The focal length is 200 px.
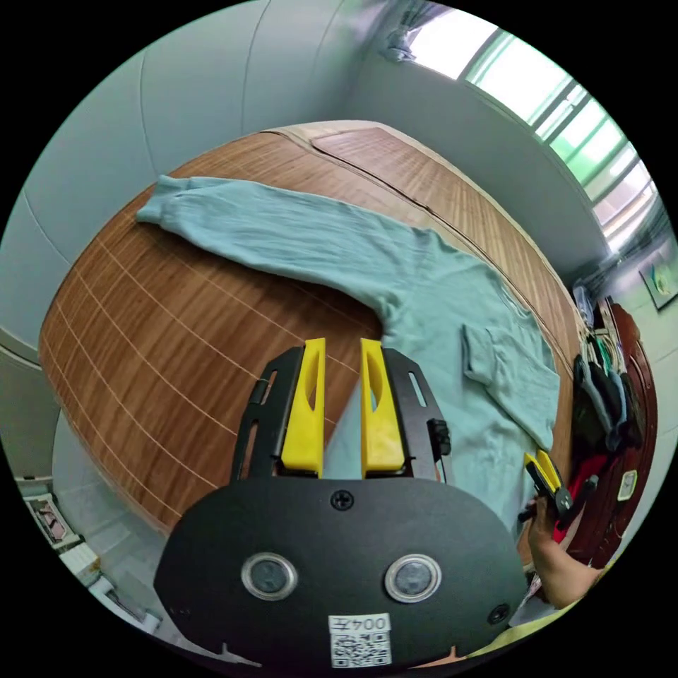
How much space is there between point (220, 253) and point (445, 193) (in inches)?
26.96

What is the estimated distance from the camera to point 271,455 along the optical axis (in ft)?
0.20

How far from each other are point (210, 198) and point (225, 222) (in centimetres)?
7.0

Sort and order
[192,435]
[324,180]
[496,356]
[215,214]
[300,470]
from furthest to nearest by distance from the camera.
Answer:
1. [324,180]
2. [496,356]
3. [215,214]
4. [192,435]
5. [300,470]

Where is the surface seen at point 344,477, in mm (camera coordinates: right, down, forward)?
(3, 143, 187)

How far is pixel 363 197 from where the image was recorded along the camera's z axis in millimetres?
346

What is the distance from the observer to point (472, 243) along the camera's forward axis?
0.42 meters

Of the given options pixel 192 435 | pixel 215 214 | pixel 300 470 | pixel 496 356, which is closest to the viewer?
pixel 300 470

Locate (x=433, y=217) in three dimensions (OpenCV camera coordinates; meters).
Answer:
(0.225, -0.312, 0.398)

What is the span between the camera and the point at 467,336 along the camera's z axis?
291mm

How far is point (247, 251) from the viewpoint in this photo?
0.794 ft

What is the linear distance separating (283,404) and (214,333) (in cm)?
18.0

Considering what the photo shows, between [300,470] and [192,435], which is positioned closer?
[300,470]

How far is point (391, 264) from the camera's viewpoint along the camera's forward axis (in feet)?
0.98

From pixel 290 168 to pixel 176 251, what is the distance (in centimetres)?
29.9

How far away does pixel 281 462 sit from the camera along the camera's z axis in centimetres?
6.2

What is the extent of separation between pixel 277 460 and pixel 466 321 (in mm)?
361

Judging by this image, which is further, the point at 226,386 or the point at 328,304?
the point at 328,304

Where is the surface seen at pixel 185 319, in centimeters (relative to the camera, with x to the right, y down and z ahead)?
(-19.0, -3.1, 19.7)

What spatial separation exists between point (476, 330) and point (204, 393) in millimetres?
410

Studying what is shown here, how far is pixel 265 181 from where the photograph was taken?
0.29 metres

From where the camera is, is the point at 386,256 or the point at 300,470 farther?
the point at 386,256

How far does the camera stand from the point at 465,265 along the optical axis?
1.179ft
